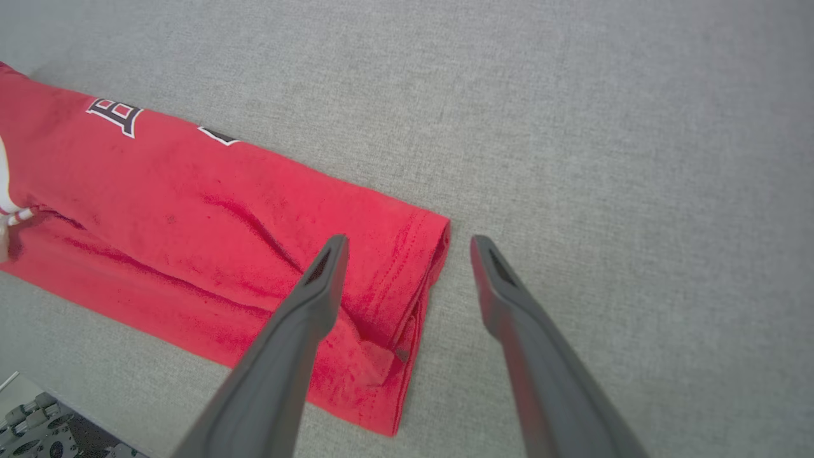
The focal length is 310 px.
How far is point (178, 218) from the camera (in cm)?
19.6
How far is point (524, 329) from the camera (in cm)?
7.2
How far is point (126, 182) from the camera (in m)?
0.21
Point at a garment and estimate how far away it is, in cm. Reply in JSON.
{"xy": [191, 209], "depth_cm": 19.5}
